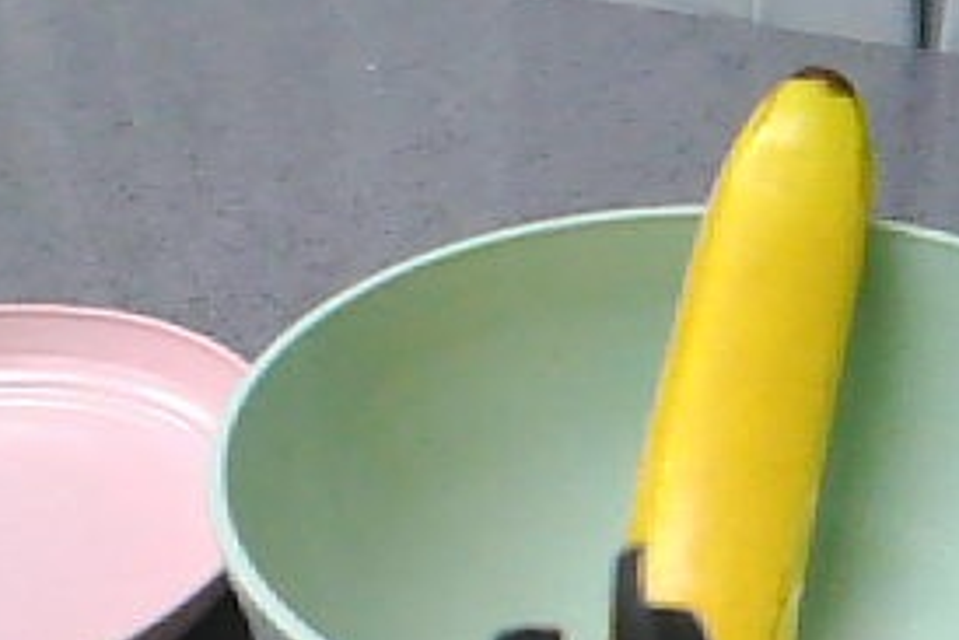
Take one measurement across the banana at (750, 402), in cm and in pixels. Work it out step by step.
Physical span ≈ 3.8 cm
Opposite edges: (660, 388), (830, 415)
Span in the image = √((830 − 660)² + (415 − 388)²) = 172 px
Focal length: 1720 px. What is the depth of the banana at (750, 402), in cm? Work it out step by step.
Depth = focal length × physical span ÷ span in the image = 1720 × 3.8 ÷ 172 = 38.0 cm
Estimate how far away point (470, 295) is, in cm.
40.6
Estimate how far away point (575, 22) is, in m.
0.858
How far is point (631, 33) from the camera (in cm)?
84.6
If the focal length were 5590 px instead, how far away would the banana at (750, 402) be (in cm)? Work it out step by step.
Depth = focal length × physical span ÷ span in the image = 5590 × 3.8 ÷ 172 = 123.5 cm
